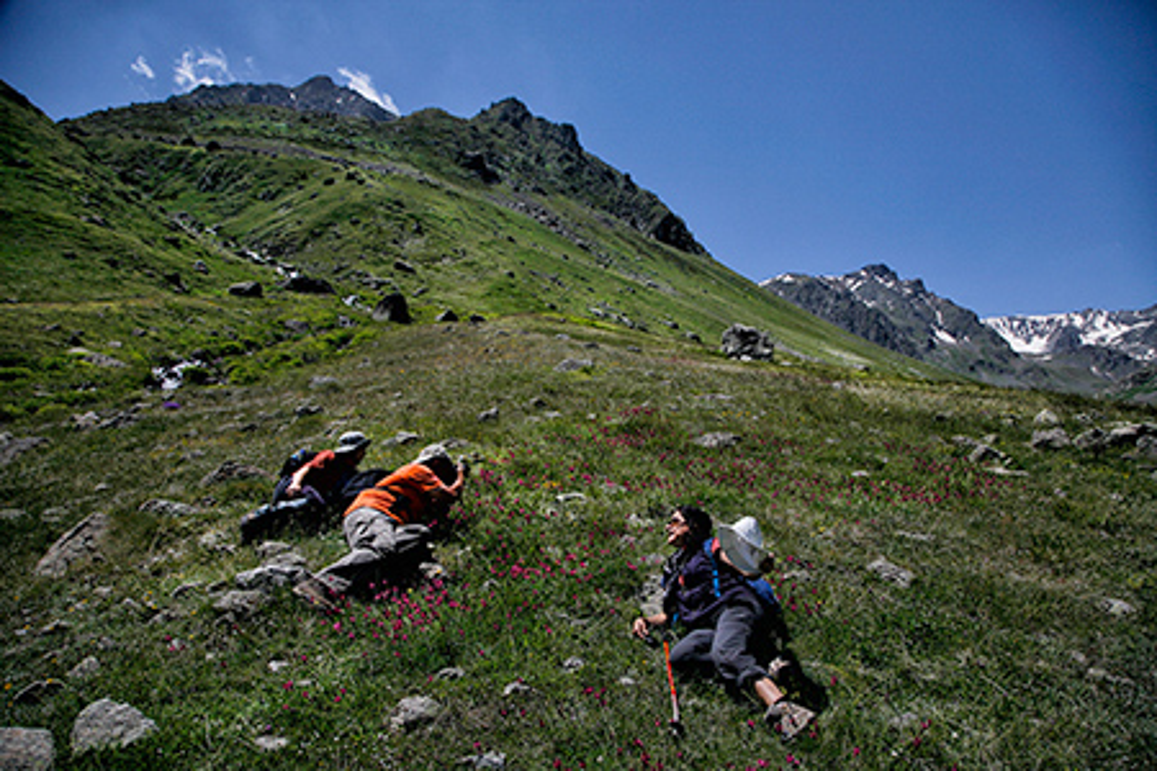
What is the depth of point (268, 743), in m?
5.207
